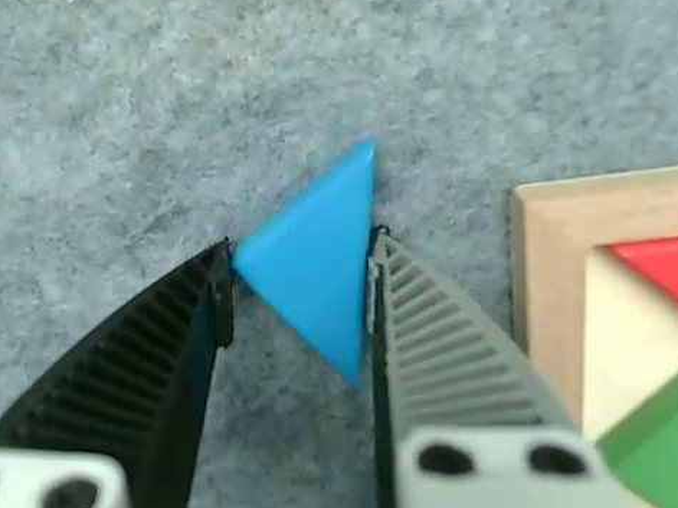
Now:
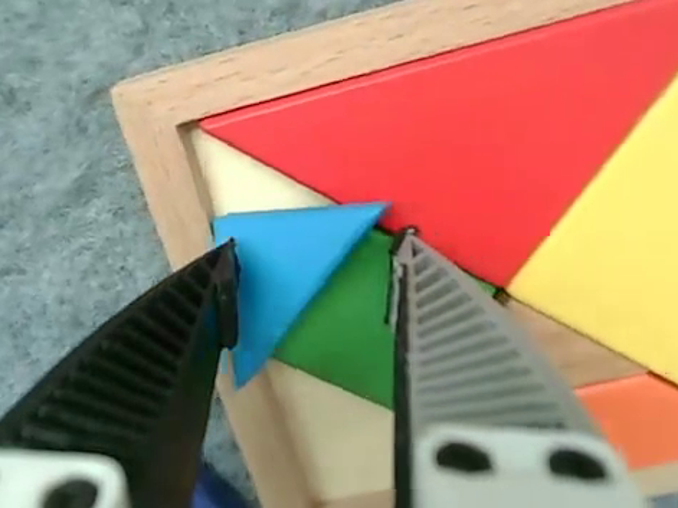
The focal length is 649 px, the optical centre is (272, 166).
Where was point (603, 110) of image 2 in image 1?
out of view
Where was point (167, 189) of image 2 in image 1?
[547, 306]
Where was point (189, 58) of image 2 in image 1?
[589, 172]
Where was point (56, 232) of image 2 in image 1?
hidden
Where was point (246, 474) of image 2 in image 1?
out of view
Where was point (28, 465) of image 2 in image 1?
on the gripper
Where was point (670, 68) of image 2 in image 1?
out of view
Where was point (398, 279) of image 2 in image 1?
on the gripper
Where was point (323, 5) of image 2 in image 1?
out of view
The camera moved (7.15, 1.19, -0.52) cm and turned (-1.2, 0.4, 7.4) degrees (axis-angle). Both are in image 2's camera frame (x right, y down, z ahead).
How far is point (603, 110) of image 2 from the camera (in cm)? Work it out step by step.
In image 1: out of view, so can't triangulate
Depth by eye ≈ 11.6 cm
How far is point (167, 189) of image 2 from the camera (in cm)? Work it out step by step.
In image 1: (547, 306)
Lens distortion: small
Corrected for the turn = (547, 306) rotated by (1.2, -0.4, -7.4) degrees = (555, 256)
Shift in x = 555 − 167 = 388 px
Pixels from centre = 555 − 272 = 283 px
Depth = (focal length × move right − pixels from centre × move ahead) / shift = (649 × 7.15 − 283 × (-0.52)) / 388 = (4640.35 − (-147.16)) / 388 = 4787.51 / 388 = 12.3 cm
